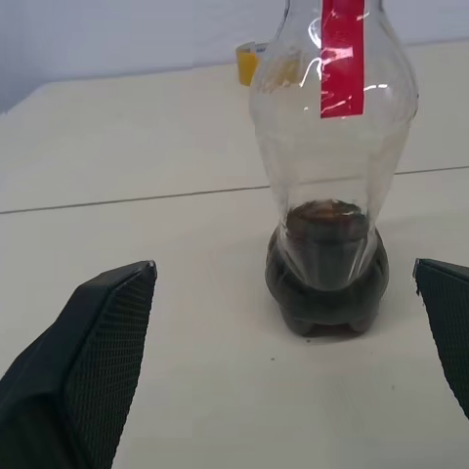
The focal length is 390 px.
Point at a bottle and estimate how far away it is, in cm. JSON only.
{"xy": [334, 90], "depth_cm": 10.2}
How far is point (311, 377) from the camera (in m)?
0.16
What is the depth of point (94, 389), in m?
0.06
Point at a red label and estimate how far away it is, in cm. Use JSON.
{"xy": [343, 15], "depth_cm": 9.7}
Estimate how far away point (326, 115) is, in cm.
10.5
